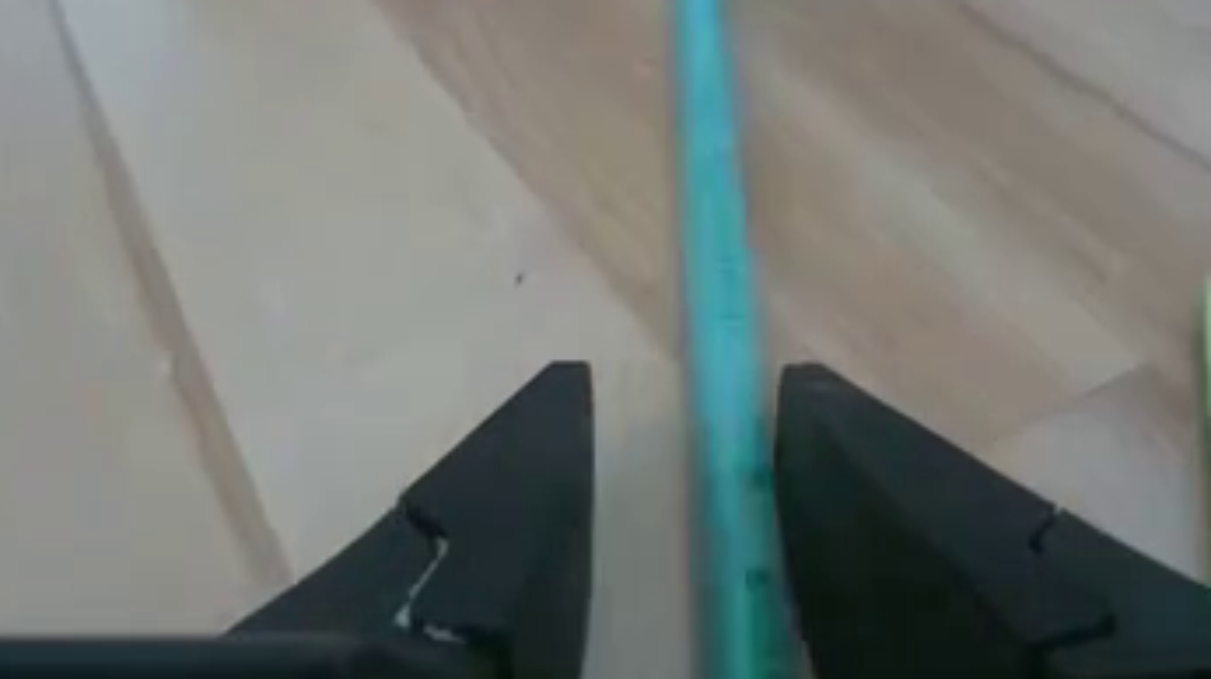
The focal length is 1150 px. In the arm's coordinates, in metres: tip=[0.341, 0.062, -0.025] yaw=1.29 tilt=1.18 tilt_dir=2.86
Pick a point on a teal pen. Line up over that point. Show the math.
Teal pen: pixel (743, 649)
Spot straight below the gripper: (690, 436)
Error right in the image ≈ 0.003 m
Error up in the image ≈ -0.022 m
Image right, in the arm's axes = (cos(yaw), sin(yaw)) = (cos(1.29), sin(1.29)) = (0.277, 0.961)
Image up, in the arm's axes = (-sin(yaw), cos(yaw)) = (-0.961, 0.277)
Move = error right · image right + error up · image up = 0.003 · (0.277, 0.961) + (-0.022) · (-0.961, 0.277) = (0.022, -0.003) m
Goal = tip + move = (0.341, 0.062) + (0.022, -0.003) = (0.363, 0.059) m
Length of the move = √(0.022² + (-0.003)²) = 0.022 m
Lined up before the move (within 0.02 m)? 0.022 ≥ 0.02, so no
